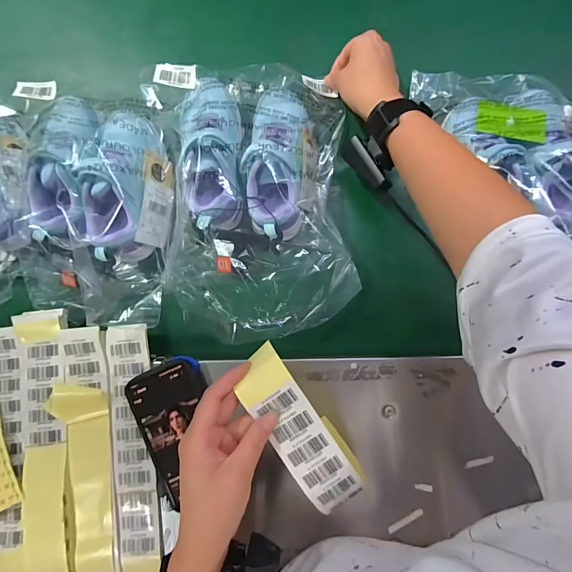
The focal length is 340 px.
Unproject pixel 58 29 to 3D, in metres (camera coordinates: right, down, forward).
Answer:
(-0.326, -0.368, 0.496)

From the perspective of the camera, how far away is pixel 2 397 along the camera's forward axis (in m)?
0.437

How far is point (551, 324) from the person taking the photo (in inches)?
7.95

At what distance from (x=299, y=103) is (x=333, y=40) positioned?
186 mm

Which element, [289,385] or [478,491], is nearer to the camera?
[289,385]

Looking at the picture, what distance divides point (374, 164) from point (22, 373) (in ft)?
1.627

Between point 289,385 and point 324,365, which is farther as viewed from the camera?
point 324,365

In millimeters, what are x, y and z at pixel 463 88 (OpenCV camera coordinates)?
(233, -260, 438)

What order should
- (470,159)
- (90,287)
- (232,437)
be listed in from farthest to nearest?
(90,287) > (232,437) > (470,159)

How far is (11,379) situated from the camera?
0.438 m

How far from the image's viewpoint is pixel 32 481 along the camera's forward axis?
41.7 cm

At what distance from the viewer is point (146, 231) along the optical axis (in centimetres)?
42.5

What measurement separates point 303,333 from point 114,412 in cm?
24.7

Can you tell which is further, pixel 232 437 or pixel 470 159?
pixel 232 437

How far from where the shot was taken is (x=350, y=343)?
0.449 metres

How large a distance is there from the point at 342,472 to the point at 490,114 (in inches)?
16.79

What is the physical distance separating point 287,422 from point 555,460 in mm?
200

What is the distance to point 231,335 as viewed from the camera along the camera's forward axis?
1.252 feet

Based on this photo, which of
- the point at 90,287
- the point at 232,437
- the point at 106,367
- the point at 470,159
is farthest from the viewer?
the point at 106,367

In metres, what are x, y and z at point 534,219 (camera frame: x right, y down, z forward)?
(0.180, -0.048, 0.241)

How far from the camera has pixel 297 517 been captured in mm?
444

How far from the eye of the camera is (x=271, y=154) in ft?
1.232
